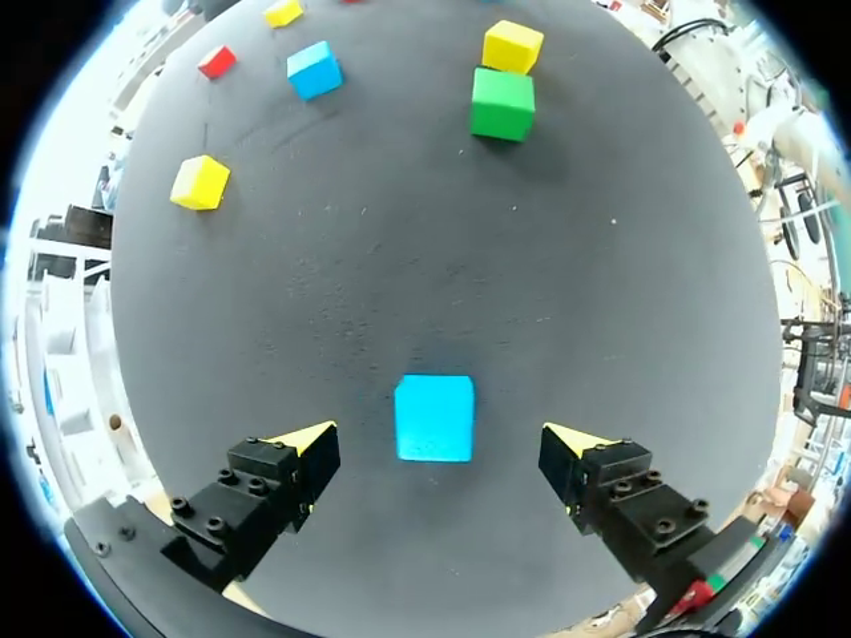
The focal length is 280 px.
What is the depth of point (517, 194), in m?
0.128
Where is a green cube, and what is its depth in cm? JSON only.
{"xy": [503, 96], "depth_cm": 9.9}
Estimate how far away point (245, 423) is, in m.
0.137
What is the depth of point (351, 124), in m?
0.131
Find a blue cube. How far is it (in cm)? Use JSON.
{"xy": [432, 404], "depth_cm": 10.3}
